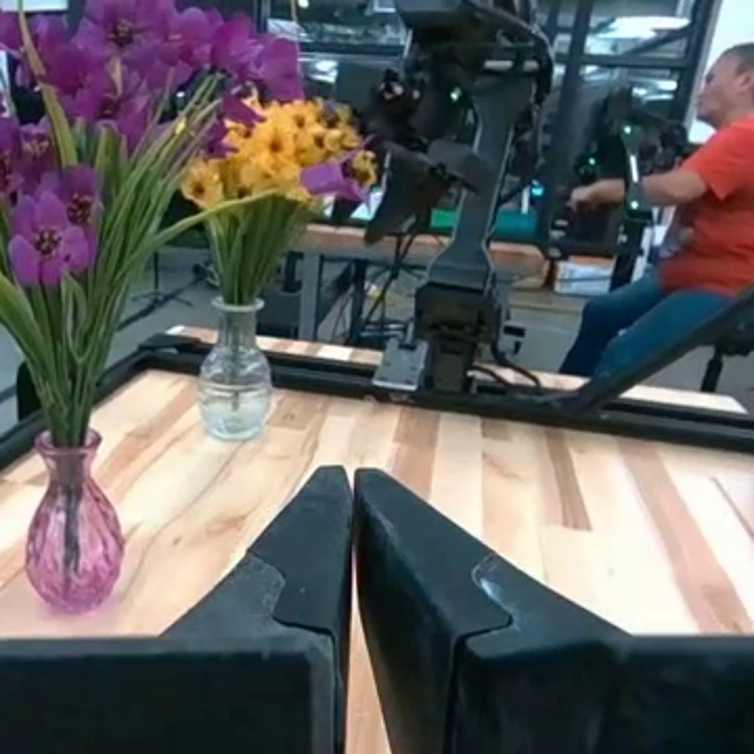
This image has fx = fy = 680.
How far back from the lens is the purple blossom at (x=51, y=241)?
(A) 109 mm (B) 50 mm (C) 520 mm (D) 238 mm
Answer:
(D) 238 mm
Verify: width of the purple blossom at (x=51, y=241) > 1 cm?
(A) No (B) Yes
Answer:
(B) Yes
